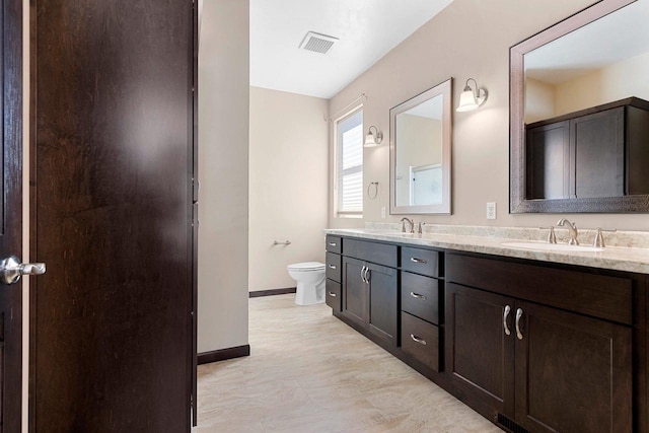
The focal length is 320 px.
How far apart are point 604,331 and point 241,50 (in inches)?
101

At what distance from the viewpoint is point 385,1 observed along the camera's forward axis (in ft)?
7.95

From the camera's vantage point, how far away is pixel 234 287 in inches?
92.8

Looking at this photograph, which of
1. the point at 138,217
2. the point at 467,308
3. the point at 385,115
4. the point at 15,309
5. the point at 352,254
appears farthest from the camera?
the point at 385,115

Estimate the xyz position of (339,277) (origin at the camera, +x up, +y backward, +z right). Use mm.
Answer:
(-575, -3043, 139)

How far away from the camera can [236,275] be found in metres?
2.37

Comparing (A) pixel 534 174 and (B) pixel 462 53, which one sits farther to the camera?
(B) pixel 462 53

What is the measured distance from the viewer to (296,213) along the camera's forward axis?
4359 millimetres

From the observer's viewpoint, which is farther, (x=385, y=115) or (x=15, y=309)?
(x=385, y=115)

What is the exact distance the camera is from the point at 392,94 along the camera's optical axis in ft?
10.4

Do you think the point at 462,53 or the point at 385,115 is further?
the point at 385,115

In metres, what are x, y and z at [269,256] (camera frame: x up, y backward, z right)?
(-0.51, -4.18, -0.72)

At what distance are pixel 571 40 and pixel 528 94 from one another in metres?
0.32

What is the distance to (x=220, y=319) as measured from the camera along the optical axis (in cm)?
231

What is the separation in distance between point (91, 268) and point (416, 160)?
252 cm

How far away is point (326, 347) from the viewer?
2.53 m

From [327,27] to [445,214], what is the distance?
6.18 ft

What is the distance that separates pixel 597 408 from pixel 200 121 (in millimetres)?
2515

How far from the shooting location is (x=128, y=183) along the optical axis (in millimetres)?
1080

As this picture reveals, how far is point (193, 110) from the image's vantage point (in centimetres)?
123

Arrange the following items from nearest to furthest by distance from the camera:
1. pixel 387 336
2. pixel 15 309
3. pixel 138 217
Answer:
1. pixel 15 309
2. pixel 138 217
3. pixel 387 336

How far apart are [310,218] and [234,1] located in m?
2.69

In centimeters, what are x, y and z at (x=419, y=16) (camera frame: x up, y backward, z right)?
(162, -262, 77)
